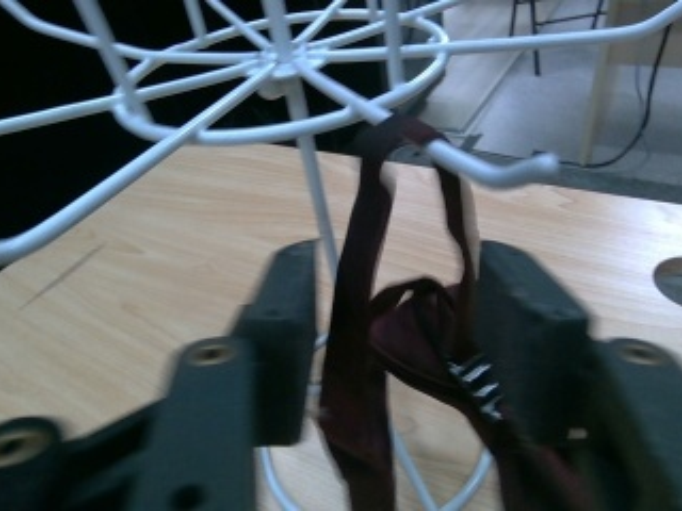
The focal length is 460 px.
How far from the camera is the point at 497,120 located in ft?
5.685

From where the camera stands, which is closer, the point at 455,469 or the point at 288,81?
the point at 288,81

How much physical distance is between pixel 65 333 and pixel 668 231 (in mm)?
464

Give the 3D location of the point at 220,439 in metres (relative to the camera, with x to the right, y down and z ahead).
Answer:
(-0.014, 0.021, 0.054)

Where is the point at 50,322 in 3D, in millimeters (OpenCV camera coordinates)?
(-234, 54, 381)

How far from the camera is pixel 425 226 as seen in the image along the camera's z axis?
1.246 ft

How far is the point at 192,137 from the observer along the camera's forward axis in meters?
0.114

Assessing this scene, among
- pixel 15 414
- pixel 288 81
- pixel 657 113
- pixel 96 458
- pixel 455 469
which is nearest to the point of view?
pixel 96 458

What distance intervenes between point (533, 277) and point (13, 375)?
389 mm

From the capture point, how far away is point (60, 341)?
14.27 inches

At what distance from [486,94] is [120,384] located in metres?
1.910

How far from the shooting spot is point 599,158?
1.462m

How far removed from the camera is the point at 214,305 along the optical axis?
35.9 centimetres

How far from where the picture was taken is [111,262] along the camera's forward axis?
42.6cm

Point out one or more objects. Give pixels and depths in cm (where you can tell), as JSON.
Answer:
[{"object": "rack", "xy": [273, 64], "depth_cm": 13.8}, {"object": "dark red strap", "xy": [356, 320]}]

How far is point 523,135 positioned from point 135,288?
5.100ft

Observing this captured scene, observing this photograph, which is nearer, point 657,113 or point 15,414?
point 15,414

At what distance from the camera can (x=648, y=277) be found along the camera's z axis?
301mm
